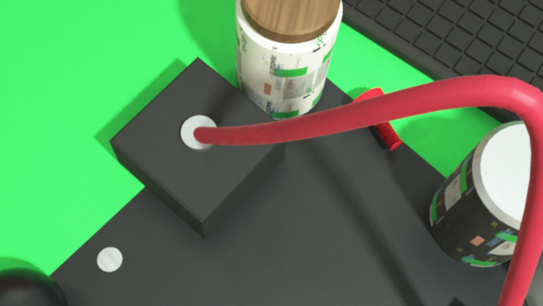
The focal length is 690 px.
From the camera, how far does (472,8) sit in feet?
1.893

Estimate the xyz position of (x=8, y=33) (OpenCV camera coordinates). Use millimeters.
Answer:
(-216, -98, 568)

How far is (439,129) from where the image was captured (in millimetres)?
555

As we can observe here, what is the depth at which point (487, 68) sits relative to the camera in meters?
0.561

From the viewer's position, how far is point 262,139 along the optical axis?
1.275ft

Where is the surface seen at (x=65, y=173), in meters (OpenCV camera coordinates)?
(-0.157, 0.016, 0.527)

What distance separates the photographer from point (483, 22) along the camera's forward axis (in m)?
0.576

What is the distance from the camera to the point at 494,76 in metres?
0.257

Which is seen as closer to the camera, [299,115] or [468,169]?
[468,169]

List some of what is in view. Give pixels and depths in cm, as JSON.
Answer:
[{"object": "can", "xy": [485, 198], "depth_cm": 42.1}, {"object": "coin", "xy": [109, 259], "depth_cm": 50.3}]

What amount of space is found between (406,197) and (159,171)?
7.52 inches

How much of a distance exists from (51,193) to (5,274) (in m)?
0.092

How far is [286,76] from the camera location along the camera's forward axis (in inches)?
18.70

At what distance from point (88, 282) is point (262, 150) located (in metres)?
0.158

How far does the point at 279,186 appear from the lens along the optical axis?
0.531m

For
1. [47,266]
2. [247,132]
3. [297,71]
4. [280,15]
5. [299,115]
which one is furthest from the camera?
[299,115]

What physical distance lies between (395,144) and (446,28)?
116 mm

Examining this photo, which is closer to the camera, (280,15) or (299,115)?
(280,15)
